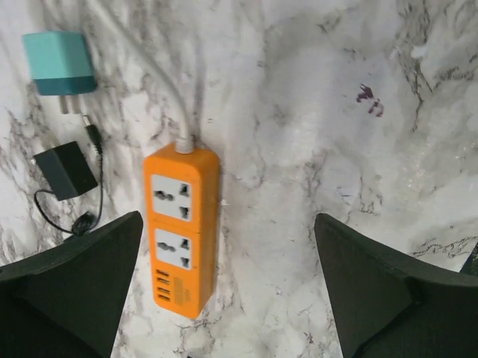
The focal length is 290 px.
Q1. If the orange power strip were moved to the opposite side of the gripper, would it then be to the left of the gripper from the camera's view?
A1. no

Q2. Someone named the side of the teal plug that the orange power strip is on and got it right. Which side did they name, left or right?
A2. right

Q3. Could a small rightward step, from the camera's view, help line the gripper up with the teal plug?
A3. no

Q4. With y measured downward from the top of the image, whose center has the lower y number, the black adapter or the teal plug?
A4. the teal plug

Q5. Should a hand pushing the black adapter toward the gripper rest on its right side, camera's view?
A5. no

Q6. If someone wants to set a spoon beside the black adapter on the same side as the gripper, which side, left or right, in the camera's view should they use?
A6. right

